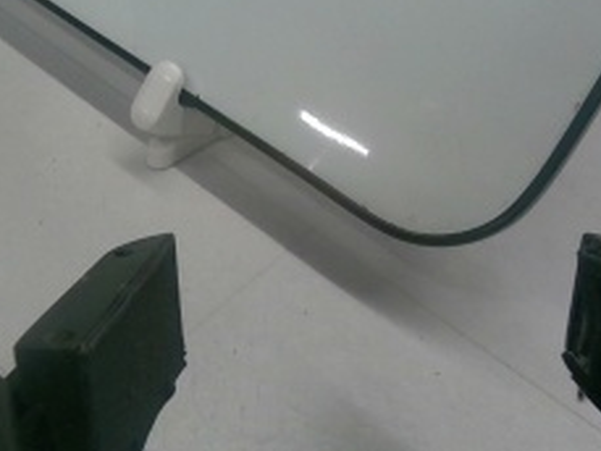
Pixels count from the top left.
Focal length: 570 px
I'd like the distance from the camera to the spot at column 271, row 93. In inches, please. About 6.7 inches
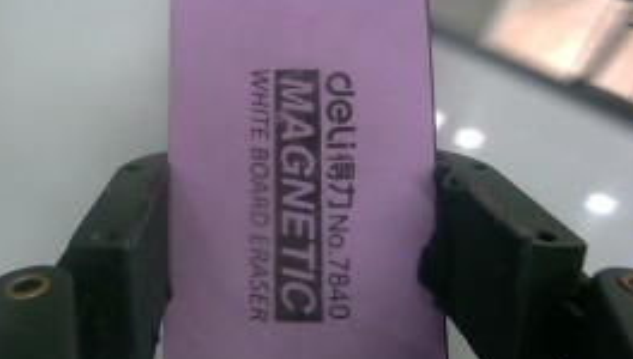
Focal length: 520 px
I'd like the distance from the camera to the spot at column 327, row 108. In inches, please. About 3.6 inches
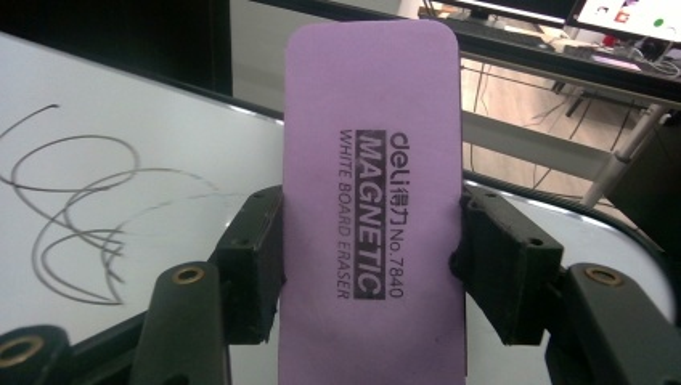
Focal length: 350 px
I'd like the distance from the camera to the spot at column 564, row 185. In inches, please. About 73.2 inches
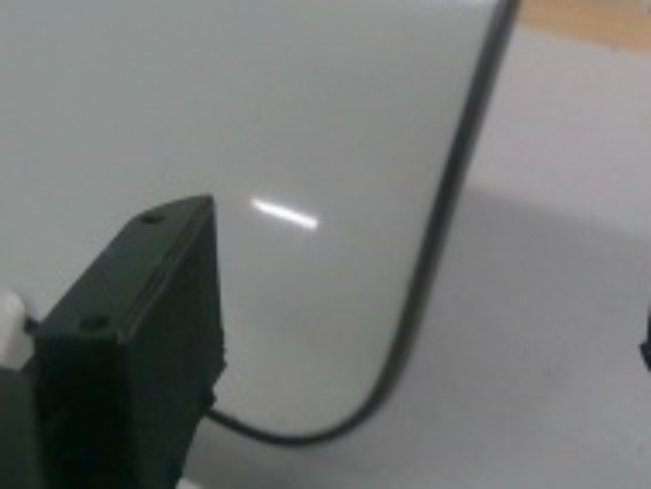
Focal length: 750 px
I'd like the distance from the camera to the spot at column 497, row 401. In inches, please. About 9.0 inches
